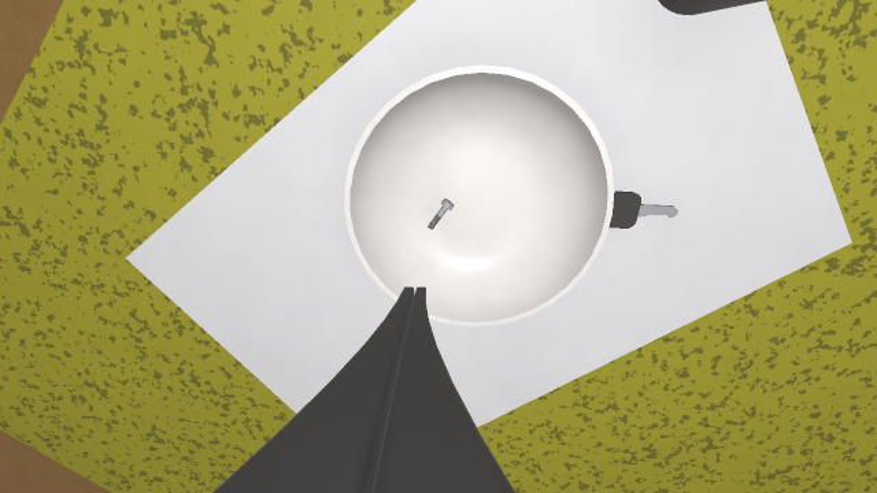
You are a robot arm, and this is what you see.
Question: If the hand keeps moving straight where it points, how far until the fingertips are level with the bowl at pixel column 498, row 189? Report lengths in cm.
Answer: 10.6 centimeters along the approach axis.

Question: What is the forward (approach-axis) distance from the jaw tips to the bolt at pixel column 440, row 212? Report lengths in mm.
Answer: Around 101 millimeters to go.

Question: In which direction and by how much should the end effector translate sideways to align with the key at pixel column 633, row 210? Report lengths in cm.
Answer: Around 12.1 centimeters to the right.

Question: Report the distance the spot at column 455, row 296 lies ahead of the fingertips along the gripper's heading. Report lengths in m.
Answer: 0.092 meters forward.

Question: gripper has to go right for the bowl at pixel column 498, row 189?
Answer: yes

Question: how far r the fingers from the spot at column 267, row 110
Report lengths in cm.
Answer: Around 15.8 centimeters, I'd say.

